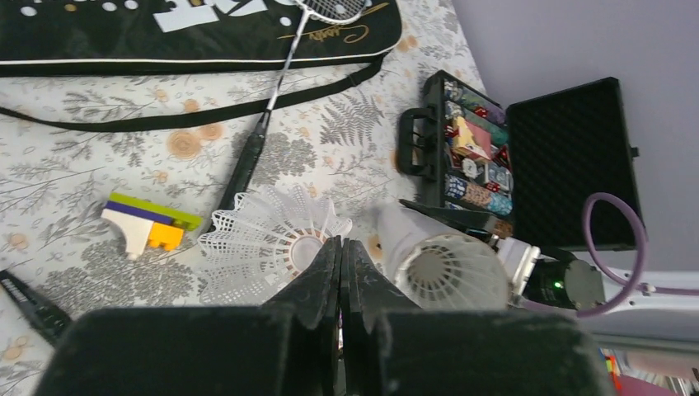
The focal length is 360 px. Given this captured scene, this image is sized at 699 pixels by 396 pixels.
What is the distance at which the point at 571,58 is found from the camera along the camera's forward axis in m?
0.740

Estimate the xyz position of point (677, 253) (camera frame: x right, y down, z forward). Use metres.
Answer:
(0.640, 0.102, 0.689)

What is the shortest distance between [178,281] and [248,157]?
176 millimetres

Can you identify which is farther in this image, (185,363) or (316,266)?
(316,266)

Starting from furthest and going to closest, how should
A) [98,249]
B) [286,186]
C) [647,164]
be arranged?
[647,164], [286,186], [98,249]

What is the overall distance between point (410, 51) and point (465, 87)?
140 mm

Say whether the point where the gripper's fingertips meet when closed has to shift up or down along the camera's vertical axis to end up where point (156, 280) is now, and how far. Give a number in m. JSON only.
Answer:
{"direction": "down", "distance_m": 0.072}

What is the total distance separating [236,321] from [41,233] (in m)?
0.444

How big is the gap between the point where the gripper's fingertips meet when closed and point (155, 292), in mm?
344

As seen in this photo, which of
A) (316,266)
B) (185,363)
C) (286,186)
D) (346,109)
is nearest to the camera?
(185,363)

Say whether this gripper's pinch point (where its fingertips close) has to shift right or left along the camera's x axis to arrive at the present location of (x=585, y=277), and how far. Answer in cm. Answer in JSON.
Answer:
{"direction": "right", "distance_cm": 25.7}

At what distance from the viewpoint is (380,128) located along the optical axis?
65.0cm

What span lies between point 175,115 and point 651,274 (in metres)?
0.642

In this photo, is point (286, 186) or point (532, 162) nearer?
point (286, 186)

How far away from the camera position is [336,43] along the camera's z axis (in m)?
0.616

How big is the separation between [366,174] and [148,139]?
1.072 feet

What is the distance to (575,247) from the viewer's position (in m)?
0.640

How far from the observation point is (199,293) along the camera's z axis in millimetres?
424

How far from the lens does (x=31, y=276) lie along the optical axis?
1.132 feet

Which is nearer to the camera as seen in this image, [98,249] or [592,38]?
[98,249]

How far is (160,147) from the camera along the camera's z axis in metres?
0.436

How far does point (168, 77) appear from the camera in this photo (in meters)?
0.460

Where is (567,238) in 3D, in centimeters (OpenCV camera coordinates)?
(40.1, 6.7, 65.1)

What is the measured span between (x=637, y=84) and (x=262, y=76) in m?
0.694

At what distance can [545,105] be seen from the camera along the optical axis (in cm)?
75.1

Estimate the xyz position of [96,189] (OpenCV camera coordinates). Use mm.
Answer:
(-283, -14, 389)

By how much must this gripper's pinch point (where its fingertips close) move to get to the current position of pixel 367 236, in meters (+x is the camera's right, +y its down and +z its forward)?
(0.028, 0.037, 0.430)
